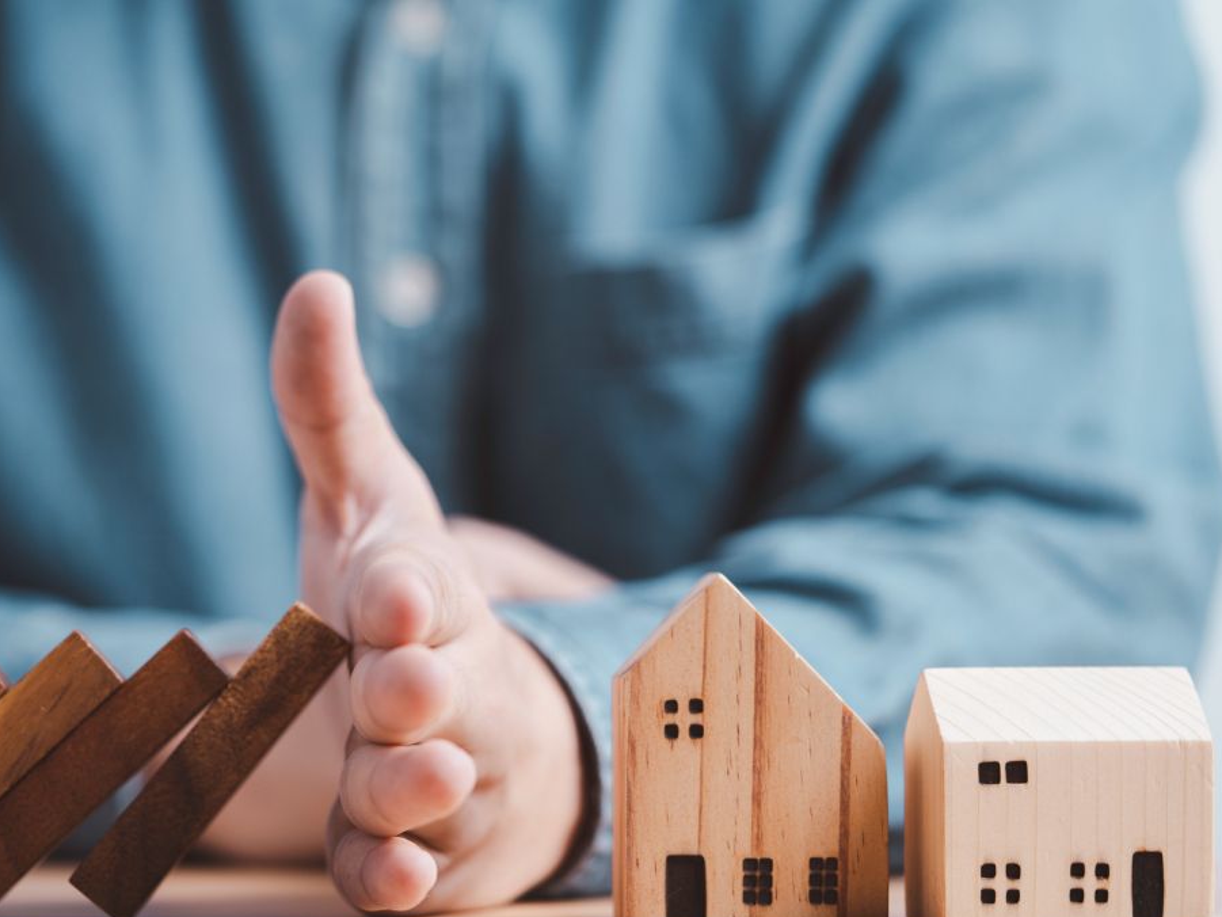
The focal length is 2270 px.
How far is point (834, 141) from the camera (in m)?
0.811
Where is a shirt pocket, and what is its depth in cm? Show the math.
Location: (643, 392)
Opposite edges: (566, 548), (738, 221)
Apparent span = √((738 - 566)² + (548 - 221)²) = 369 px
Physical span ≈ 12.9 cm
Depth = focal length × physical span / apparent span = 2270 × 12.9 / 369 = 79.4 cm
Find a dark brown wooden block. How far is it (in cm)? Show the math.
Location: (209, 763)
Opposite edges: (95, 902), (323, 623)
Apparent span = √((323 - 95)² + (902 - 623)²) = 360 px
Physical span ≈ 7.3 cm
Depth = focal length × physical span / apparent span = 2270 × 7.3 / 360 = 46.0 cm
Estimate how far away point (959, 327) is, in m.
0.744
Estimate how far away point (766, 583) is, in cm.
62.6
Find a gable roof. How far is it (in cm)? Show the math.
Location: (1065, 706)
Opposite edges: (928, 699), (1200, 708)
Apparent span = √((1200 - 928)² + (708 - 699)²) = 272 px
Physical span ≈ 5.5 cm
Depth = focal length × physical span / apparent span = 2270 × 5.5 / 272 = 45.9 cm
